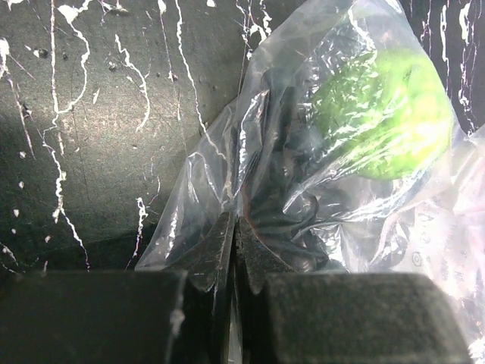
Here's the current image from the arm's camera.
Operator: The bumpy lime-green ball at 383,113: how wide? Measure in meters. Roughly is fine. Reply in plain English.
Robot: The bumpy lime-green ball at 383,113 has a width of 0.07 m.
